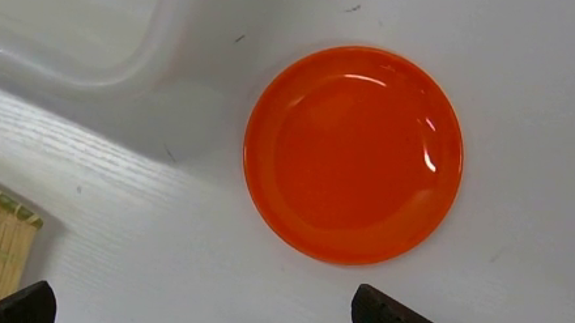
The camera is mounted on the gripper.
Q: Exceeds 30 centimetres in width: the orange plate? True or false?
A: false
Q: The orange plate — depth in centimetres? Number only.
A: 36.2
